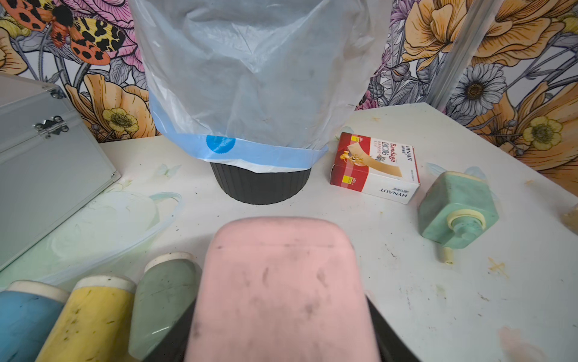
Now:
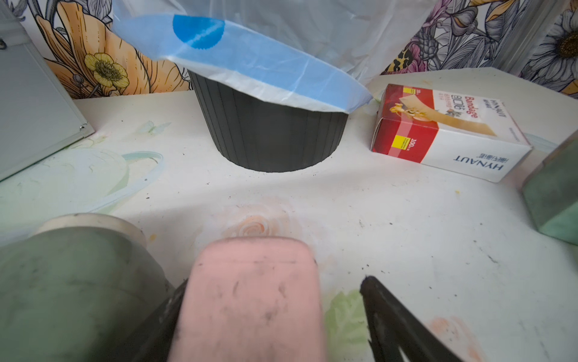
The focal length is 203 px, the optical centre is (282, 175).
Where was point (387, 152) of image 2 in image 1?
[340, 185]
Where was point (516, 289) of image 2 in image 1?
[401, 270]
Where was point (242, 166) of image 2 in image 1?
[241, 201]
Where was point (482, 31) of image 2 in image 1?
[415, 77]
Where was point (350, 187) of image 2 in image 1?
[315, 213]
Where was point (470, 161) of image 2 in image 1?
[389, 192]
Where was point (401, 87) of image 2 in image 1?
[350, 135]
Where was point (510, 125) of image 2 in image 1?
[412, 167]
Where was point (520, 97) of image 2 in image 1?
[438, 132]
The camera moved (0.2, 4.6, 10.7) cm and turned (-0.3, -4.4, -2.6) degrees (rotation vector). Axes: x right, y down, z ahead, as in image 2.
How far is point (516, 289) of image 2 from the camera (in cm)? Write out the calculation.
Match in image 1: (401, 270)
Lens distortion: small, but non-square pixels can throw off triangulation
Estimated depth ≈ 14.6 cm
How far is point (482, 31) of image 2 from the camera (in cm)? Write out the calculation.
Match in image 1: (415, 77)
Lens distortion: small, but non-square pixels can throw off triangulation
Estimated depth ≈ 43.3 cm
